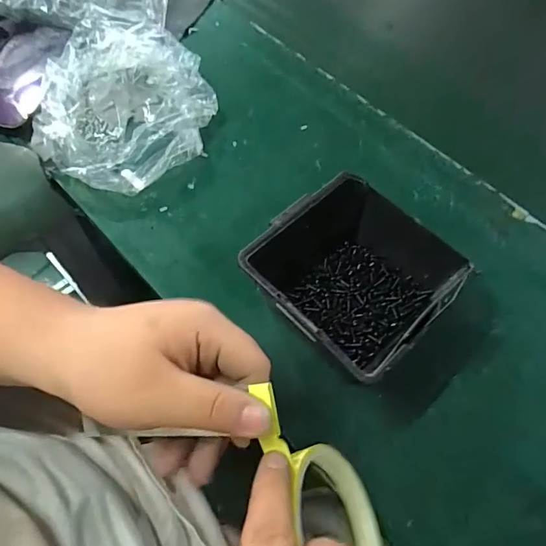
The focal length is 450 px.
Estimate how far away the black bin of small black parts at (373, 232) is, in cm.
31.9
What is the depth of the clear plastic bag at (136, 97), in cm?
40.4
